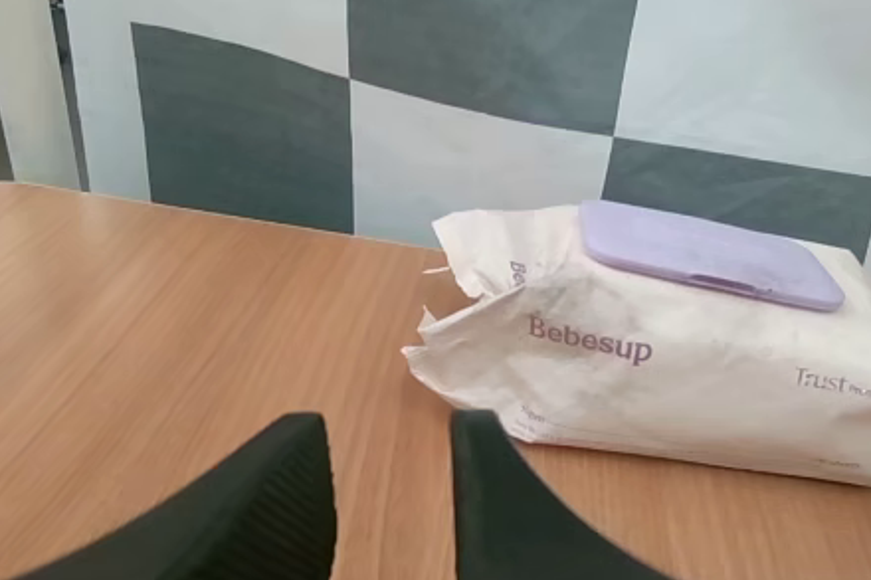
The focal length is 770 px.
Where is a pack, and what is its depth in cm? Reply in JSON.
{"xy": [691, 361], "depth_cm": 29.4}
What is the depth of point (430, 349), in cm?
31.6
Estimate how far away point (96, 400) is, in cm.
32.0
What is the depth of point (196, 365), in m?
0.35
